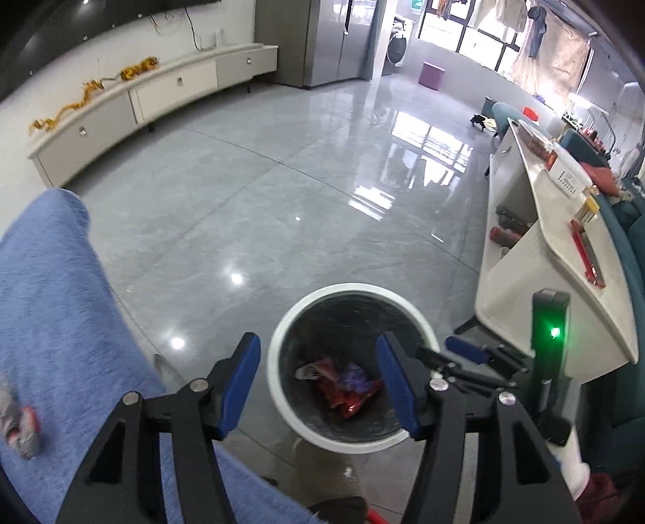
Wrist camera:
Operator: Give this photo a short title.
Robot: Robot gripper in a living room
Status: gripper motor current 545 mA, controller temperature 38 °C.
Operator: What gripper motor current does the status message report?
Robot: The gripper motor current is 545 mA.
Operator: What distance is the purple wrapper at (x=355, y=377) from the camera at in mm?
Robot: 444mm
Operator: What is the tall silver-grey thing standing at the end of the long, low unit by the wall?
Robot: A refrigerator
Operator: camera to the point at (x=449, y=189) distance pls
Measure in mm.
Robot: 1005mm
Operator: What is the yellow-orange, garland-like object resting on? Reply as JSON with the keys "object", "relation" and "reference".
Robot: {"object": "yellow-orange garland-like object", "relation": "on", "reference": "low white cabinet"}
